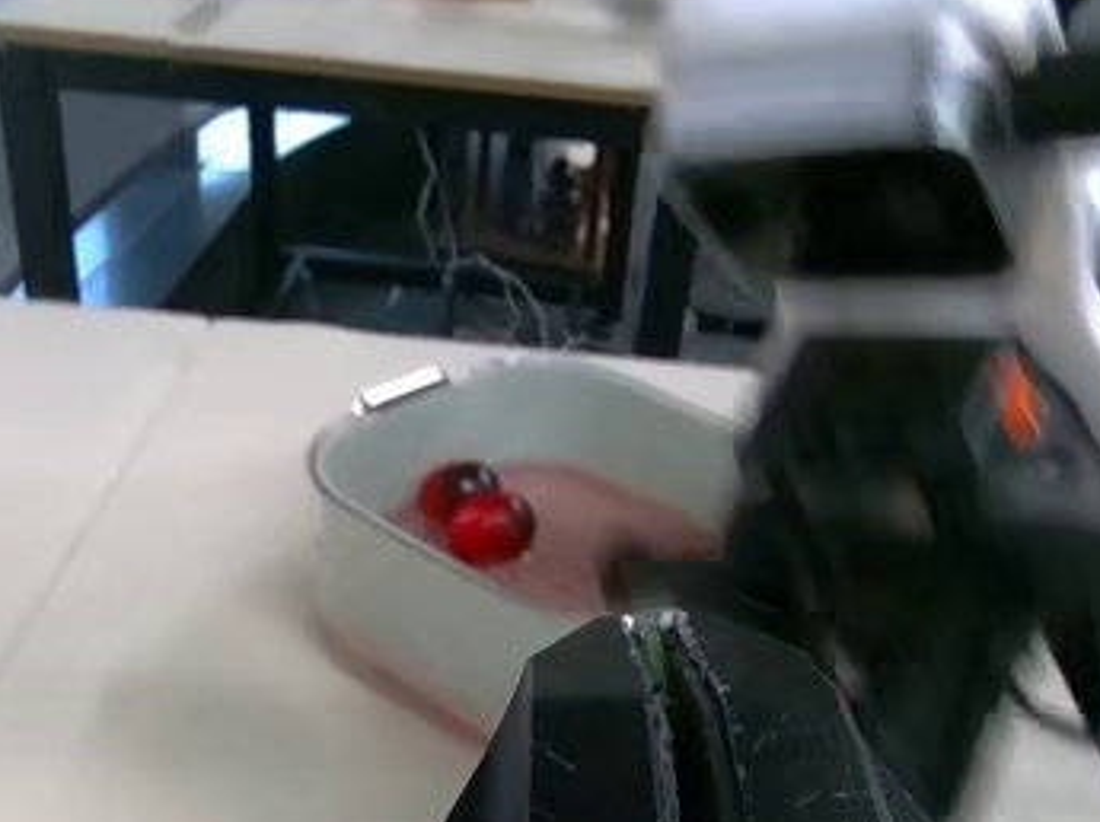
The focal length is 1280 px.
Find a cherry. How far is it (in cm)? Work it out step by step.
Position in the image: (470, 479)
Edge pixels: (421, 509), (488, 466)
Span in the image = √((488 - 421)² + (509 - 466)²) = 80 px
Actual span ≈ 2.9 cm
Depth = focal length · actual span / span in the image = 1280 · 2.9 / 80 = 46.4 cm
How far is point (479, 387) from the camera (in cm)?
50.1
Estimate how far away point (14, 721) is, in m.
0.41
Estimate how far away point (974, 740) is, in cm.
18.9
